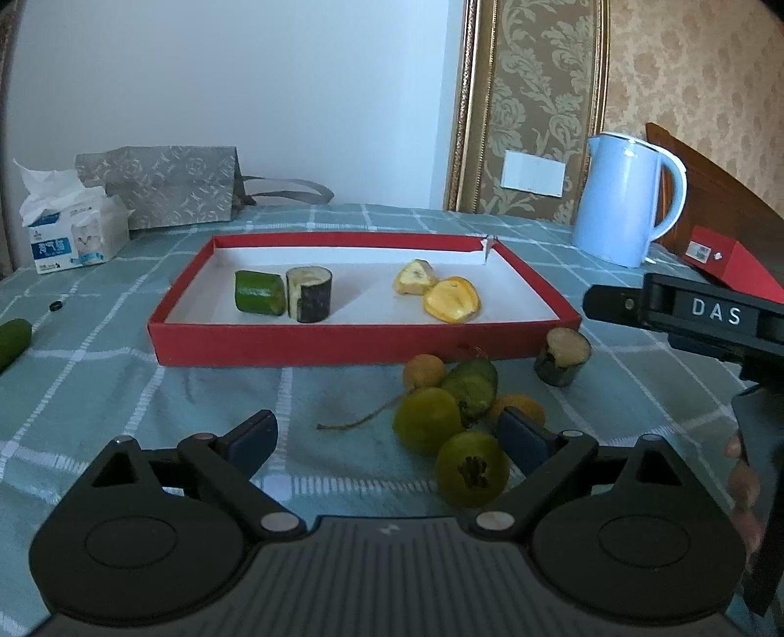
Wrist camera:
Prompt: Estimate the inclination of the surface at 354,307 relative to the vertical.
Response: About 89 deg

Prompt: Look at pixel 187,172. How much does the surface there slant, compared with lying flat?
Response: About 88 deg

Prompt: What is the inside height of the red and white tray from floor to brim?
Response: About 3.1 cm

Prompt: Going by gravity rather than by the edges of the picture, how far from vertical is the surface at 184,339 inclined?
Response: About 3 deg

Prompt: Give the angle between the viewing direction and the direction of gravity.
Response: About 61 deg

